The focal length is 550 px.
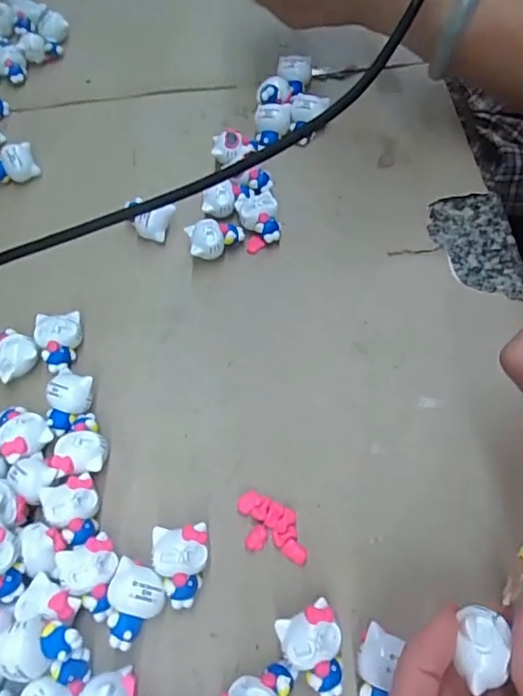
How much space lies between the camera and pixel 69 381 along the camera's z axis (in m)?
0.297

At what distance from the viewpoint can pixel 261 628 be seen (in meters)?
0.248

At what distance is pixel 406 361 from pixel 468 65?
188mm

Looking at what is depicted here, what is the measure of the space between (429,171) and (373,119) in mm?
64

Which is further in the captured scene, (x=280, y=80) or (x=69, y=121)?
(x=69, y=121)

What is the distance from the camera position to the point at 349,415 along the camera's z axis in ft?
0.964

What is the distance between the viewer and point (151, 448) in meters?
0.297

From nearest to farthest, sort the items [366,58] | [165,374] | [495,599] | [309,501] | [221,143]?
[495,599]
[309,501]
[165,374]
[221,143]
[366,58]

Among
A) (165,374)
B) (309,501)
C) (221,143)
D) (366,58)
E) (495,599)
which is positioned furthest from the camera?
(366,58)

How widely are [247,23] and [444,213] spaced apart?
0.856ft

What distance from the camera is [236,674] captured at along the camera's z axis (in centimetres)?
23.9

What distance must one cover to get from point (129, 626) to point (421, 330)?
21.2cm

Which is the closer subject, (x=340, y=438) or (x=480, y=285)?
(x=340, y=438)

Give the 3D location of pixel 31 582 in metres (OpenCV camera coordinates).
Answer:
(-0.105, 0.107, 0.252)

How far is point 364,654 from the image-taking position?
22.5cm

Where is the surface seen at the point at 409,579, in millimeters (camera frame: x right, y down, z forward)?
(68, 106, 250)

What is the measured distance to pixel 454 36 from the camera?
0.330 m

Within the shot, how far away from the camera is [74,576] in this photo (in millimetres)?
248

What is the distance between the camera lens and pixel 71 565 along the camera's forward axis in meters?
0.250

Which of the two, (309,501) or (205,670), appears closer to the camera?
(205,670)

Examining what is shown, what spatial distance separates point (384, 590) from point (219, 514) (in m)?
0.086

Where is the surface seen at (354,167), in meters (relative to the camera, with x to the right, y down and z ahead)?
(0.064, -0.124, 0.380)

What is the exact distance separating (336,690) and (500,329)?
0.658 ft
